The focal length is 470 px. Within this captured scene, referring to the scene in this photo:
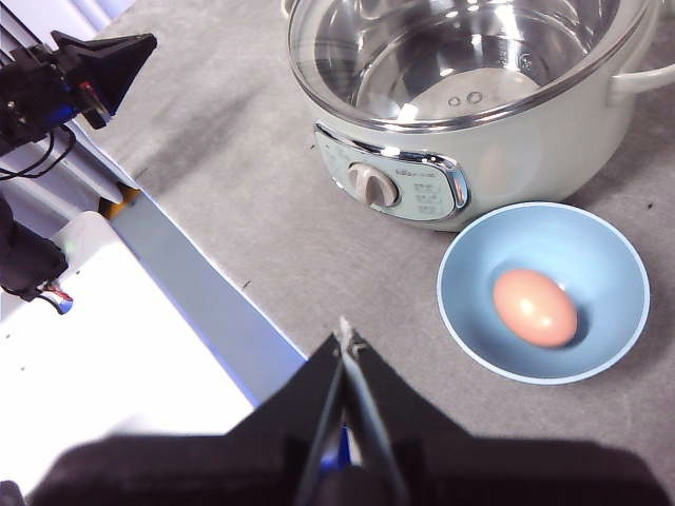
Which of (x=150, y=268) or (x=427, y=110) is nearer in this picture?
(x=427, y=110)

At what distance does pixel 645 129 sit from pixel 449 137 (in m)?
0.214

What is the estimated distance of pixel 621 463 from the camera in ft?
0.181

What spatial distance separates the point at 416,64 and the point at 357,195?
17.2 centimetres

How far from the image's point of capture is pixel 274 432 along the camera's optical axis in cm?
7.9

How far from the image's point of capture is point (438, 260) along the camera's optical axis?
38.7cm

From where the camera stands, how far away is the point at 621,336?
274 mm

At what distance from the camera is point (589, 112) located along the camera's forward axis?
0.281 metres

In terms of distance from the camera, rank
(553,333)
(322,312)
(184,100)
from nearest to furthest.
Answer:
(553,333) < (322,312) < (184,100)

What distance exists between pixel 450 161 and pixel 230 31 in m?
0.478

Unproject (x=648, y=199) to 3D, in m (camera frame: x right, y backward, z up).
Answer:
(0.226, -0.357, 0.039)

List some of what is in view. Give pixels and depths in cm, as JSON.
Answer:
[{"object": "brownish egg", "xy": [535, 306], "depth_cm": 30.4}]

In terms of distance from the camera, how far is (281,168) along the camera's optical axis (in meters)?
0.491

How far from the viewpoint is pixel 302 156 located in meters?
0.490

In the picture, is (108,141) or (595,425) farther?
(108,141)

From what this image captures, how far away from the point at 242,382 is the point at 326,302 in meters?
0.100

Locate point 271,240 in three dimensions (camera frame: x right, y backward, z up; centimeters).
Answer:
(-7.0, -45.0, 1.0)

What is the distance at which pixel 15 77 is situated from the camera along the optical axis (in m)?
0.371
